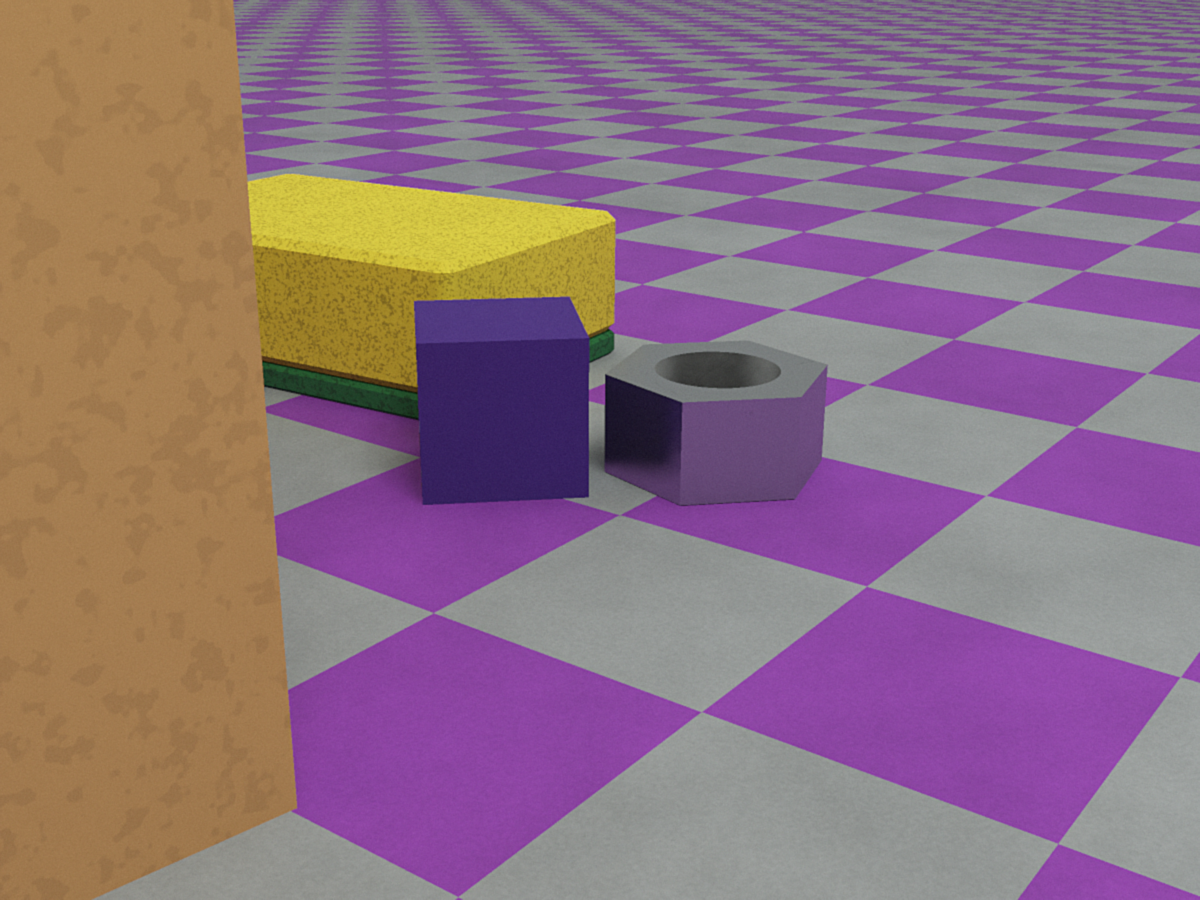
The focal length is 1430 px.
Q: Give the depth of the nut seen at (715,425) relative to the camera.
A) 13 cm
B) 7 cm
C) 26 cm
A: C
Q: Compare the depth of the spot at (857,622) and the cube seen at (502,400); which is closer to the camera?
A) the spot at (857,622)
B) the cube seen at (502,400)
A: A
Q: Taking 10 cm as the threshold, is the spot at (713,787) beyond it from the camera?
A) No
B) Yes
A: B
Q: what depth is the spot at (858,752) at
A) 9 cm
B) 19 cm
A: B
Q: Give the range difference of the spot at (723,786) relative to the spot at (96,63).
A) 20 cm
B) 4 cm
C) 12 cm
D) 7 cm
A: B
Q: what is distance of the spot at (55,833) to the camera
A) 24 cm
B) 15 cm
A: B
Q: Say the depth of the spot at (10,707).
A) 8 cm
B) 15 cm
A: B
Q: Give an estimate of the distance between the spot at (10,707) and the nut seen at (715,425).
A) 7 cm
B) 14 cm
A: B
